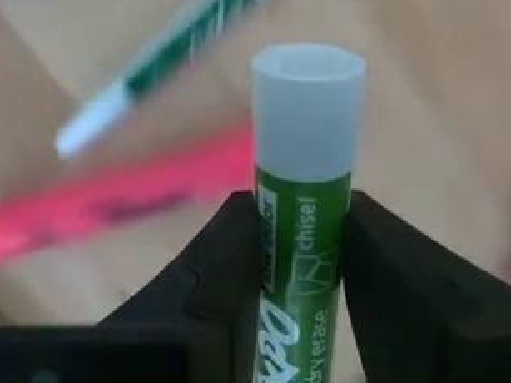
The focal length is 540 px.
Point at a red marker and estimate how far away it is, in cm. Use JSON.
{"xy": [57, 215], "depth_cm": 16.5}
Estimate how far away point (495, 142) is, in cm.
16.1
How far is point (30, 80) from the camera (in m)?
0.17
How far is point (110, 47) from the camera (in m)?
0.17
